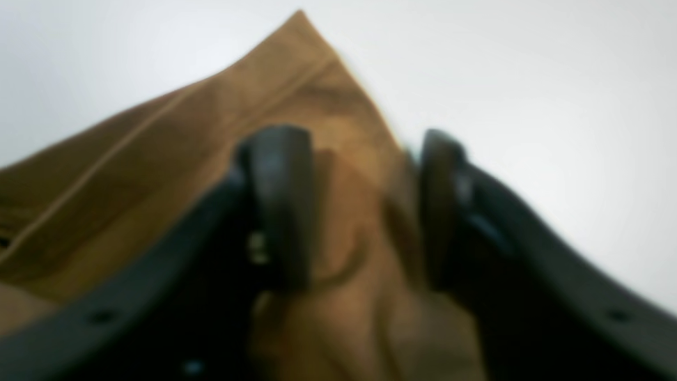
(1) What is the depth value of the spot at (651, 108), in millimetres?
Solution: I'd estimate 103 millimetres.
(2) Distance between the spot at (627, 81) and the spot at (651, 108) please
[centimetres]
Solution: Just about 1.0 centimetres.
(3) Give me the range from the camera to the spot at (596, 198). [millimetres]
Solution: 103 millimetres or so.
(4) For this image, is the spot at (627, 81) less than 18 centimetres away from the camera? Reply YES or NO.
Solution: YES
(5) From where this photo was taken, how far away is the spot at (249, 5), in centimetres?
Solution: About 13.0 centimetres.
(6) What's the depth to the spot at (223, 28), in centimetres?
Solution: That's 13.1 centimetres.
